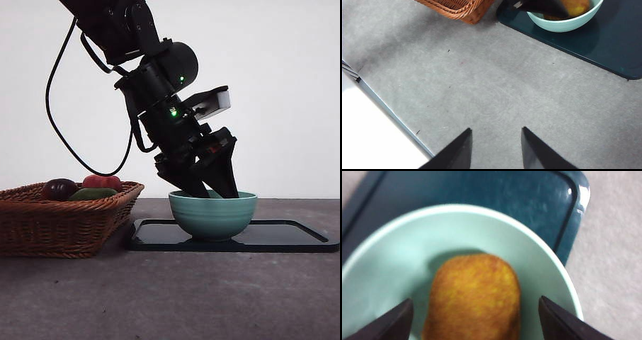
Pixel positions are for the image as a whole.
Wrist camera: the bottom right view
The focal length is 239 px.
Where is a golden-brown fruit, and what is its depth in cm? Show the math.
Position in the image: (473, 312)
Edge pixels: (427, 313), (520, 313)
Size in the image = 520 - 427 = 93 px
Physical size: about 4.7 cm
Distance = focal length * physical size / size in the image = 239 * 4.7 / 93 = 12.1 cm
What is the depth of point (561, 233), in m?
0.187
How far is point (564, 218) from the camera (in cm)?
19.1
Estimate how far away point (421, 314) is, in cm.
16.2
